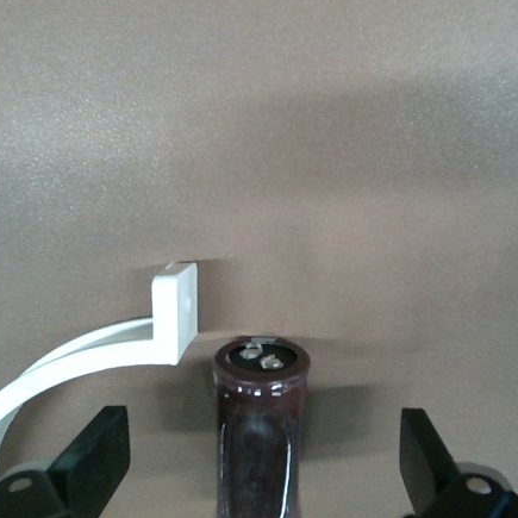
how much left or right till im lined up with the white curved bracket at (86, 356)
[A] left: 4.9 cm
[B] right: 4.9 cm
A
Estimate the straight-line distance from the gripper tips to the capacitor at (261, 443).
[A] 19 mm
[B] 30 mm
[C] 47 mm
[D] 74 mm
B
